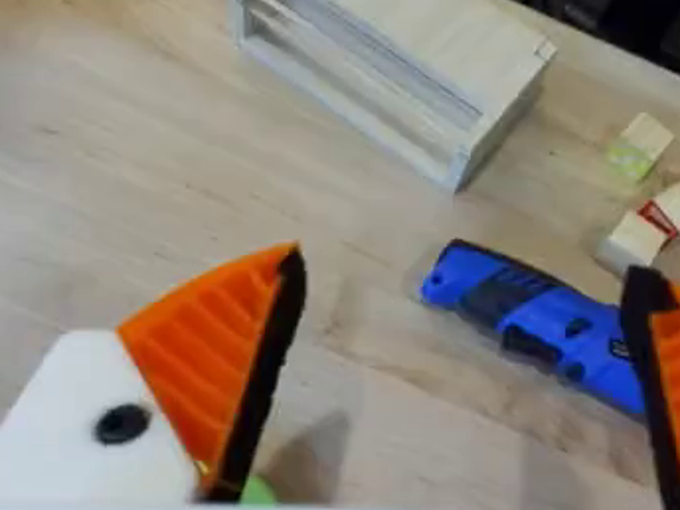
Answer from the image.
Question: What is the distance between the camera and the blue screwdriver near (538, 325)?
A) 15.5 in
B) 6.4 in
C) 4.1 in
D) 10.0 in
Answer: A

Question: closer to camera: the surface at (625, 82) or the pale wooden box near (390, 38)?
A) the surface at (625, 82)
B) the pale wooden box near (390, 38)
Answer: B

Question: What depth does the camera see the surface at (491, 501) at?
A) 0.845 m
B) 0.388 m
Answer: B

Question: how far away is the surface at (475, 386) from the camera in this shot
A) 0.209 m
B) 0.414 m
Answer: B

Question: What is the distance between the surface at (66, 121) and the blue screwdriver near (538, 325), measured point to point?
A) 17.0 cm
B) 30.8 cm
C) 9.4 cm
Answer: B

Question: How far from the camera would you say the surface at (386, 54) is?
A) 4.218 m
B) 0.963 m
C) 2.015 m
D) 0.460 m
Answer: D

